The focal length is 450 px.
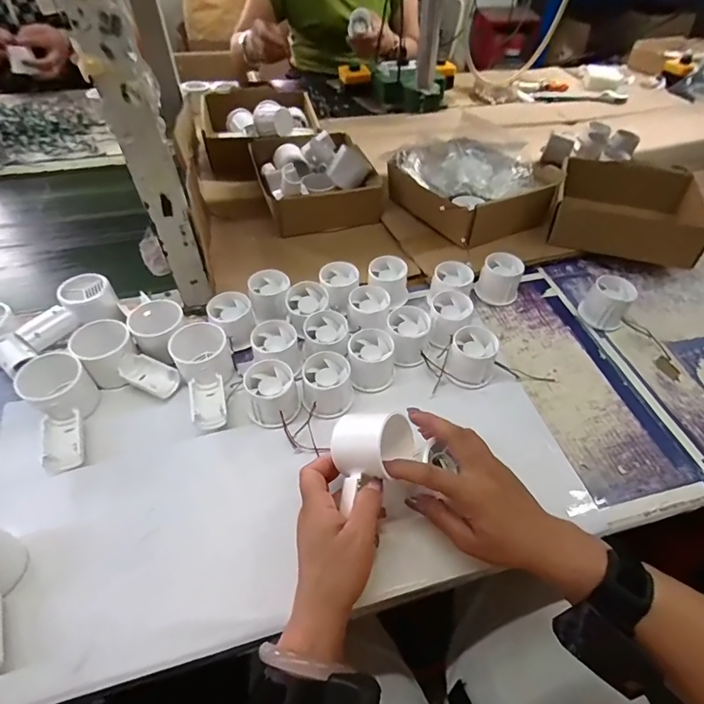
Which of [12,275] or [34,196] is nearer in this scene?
[12,275]

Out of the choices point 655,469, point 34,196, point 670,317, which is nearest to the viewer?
point 655,469

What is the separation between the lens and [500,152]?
29.19 inches

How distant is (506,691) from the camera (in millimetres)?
437

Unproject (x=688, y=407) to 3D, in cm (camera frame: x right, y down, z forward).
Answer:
(38.9, 6.5, 49.6)

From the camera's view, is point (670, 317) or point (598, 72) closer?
point (670, 317)

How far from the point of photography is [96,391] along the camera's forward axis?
0.498 metres

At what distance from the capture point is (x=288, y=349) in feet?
1.662

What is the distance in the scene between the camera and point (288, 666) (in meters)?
0.296

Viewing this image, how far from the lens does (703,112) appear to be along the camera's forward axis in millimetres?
1093

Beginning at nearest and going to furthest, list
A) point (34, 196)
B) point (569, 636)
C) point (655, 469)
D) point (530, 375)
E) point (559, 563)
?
point (569, 636) < point (559, 563) < point (655, 469) < point (530, 375) < point (34, 196)

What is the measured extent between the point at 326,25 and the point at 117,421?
3.918 ft

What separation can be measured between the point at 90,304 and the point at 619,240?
2.354ft

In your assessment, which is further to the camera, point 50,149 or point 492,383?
point 50,149

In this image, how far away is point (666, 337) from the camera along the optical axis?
603 mm

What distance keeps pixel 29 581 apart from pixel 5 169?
80.2cm

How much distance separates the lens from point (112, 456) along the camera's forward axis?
1.518 ft

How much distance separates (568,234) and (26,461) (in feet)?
2.437

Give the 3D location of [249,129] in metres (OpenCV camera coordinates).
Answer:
(-0.189, -0.414, 0.853)

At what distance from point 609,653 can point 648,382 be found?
0.341m

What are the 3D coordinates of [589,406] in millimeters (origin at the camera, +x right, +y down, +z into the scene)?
(274, 63, 499)

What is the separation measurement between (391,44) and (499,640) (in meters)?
1.364

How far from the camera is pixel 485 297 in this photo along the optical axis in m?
0.613
